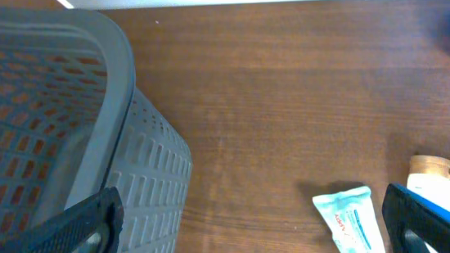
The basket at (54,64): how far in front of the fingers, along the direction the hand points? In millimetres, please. About 192mm
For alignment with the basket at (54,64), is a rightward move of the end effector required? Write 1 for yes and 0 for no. 0
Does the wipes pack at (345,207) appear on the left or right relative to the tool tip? Right
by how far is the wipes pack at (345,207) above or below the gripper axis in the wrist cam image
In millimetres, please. Down 210mm
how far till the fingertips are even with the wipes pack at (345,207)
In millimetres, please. About 192mm
